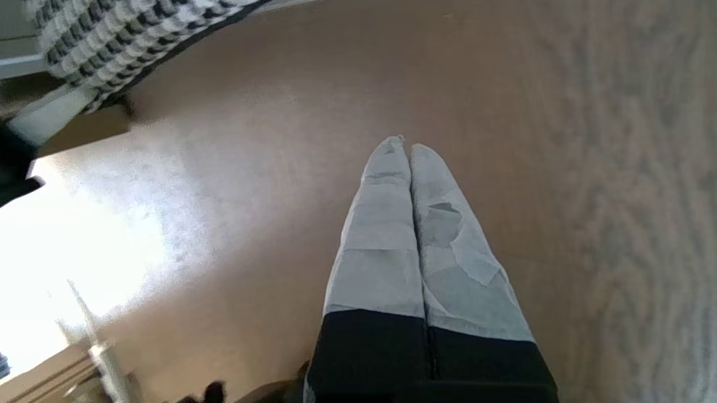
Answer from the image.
I want to know how far the point at [263, 118] is from the camera. Measure in inches.
About 20.2 in.
Quick one: depth of the point at [83, 390] (inches)?
About 54.4 in.
Say the depth of the point at [256, 338]. Measure in inches.
About 28.9 in.
Estimate depth: the point at [84, 190]. Measure in inches.
About 38.7 in.
